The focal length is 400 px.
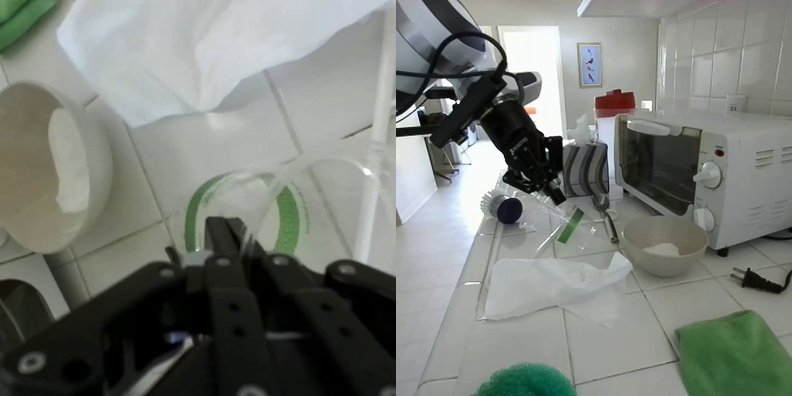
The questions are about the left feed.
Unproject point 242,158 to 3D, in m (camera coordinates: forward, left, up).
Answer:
(0.267, -0.029, 0.026)

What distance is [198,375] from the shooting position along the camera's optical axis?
8.4 cm

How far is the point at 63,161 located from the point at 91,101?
54 mm

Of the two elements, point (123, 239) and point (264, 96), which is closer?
point (264, 96)

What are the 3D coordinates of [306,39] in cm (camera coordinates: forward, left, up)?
(20.4, -5.3, 7.8)

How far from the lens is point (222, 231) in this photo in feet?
0.506

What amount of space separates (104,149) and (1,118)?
9.2 centimetres

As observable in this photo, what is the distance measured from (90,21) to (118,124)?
0.088 meters

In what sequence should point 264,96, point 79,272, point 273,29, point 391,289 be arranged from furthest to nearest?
point 79,272 → point 264,96 → point 273,29 → point 391,289

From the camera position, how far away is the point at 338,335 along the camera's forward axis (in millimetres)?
91

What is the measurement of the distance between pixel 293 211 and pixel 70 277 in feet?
0.809

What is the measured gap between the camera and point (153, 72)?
263mm

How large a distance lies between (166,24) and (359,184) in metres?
0.149

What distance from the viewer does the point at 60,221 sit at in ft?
1.045

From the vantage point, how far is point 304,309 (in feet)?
0.324

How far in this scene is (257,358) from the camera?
0.261ft

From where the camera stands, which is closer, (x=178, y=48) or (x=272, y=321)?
(x=272, y=321)

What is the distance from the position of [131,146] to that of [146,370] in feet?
0.719

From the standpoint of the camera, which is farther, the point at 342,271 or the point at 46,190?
the point at 46,190

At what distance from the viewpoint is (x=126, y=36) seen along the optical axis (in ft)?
0.837

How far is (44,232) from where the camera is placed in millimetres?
306

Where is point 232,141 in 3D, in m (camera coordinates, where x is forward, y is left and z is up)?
(0.269, -0.022, 0.037)

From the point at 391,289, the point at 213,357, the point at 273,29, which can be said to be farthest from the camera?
the point at 273,29
